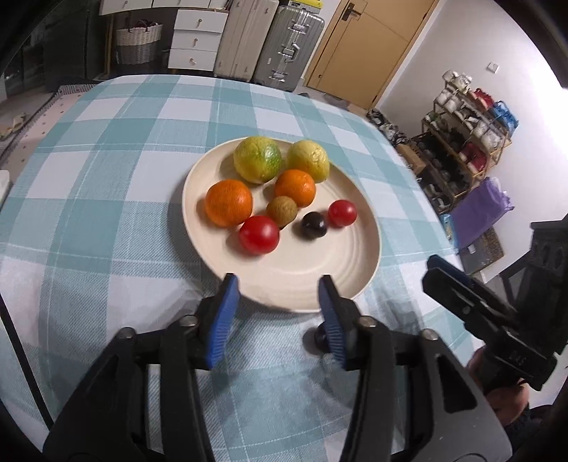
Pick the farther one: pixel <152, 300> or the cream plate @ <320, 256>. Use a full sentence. Ranking pixel <152, 300> and the cream plate @ <320, 256> by depth, the farther comes out as the cream plate @ <320, 256>.
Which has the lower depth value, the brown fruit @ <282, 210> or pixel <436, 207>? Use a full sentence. Comparing the brown fruit @ <282, 210> with pixel <436, 207>, the nearer to the camera is the brown fruit @ <282, 210>.
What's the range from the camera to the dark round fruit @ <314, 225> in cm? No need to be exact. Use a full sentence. The camera sees the dark round fruit @ <314, 225> at a depth of 21 centimetres.
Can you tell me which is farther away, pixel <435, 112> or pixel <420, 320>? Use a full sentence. Comparing pixel <420, 320> and pixel <435, 112>, the more distant object is pixel <435, 112>.
